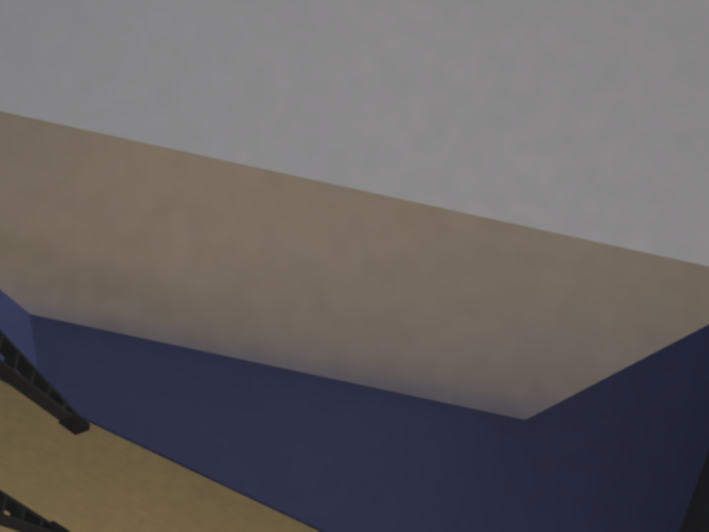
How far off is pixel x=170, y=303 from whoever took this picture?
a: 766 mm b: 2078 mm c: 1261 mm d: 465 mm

a

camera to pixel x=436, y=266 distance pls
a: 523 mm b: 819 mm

a

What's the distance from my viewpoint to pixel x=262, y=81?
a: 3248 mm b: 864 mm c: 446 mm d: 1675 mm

c

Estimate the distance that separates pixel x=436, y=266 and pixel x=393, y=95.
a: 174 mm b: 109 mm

b

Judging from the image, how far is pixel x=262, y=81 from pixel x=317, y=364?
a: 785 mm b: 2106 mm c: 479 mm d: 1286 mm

c

